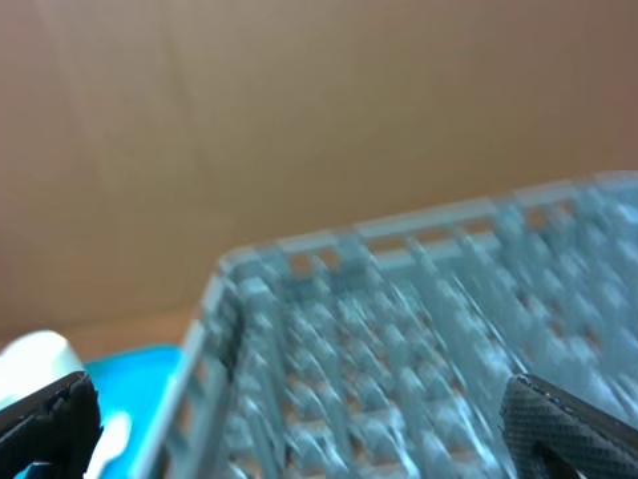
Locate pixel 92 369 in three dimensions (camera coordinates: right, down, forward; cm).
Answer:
(-28.0, 16.0, 51.7)

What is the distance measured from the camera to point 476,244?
0.498 m

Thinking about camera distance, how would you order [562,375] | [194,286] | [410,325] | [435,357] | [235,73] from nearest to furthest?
[562,375] < [435,357] < [410,325] < [235,73] < [194,286]

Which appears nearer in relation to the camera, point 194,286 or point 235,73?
point 235,73

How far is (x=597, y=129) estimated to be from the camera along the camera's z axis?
1.817ft

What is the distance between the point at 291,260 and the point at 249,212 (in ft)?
0.376

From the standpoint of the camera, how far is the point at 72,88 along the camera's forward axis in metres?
0.548

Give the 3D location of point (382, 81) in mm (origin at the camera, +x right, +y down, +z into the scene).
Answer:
(78, -196, 538)

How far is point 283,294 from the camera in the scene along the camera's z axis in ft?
1.761

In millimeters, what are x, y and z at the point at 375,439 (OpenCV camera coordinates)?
(44, 157, 340)

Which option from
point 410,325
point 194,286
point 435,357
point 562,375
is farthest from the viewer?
point 194,286

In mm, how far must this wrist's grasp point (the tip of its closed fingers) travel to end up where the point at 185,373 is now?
245

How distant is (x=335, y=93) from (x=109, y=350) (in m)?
0.457

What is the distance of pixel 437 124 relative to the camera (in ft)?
1.823

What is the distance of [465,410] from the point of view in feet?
1.120

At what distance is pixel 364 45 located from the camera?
0.525m

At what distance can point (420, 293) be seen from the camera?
0.508 meters

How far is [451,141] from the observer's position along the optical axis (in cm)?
56.3

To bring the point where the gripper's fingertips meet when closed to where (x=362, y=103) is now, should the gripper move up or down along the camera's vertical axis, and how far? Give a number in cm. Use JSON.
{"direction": "up", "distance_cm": 20.7}

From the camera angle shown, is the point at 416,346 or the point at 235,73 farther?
the point at 235,73

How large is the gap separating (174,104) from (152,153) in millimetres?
75

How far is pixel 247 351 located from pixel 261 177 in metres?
0.237

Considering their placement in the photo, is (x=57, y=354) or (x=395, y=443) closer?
(x=395, y=443)

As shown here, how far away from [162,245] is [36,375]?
0.819 ft

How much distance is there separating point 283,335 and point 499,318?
228mm

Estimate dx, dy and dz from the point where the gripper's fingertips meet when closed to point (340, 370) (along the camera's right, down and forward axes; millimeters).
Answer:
(26, 97, 339)

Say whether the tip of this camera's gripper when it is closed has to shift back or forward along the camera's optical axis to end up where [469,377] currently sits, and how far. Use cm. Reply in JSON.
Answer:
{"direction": "forward", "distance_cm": 26.6}
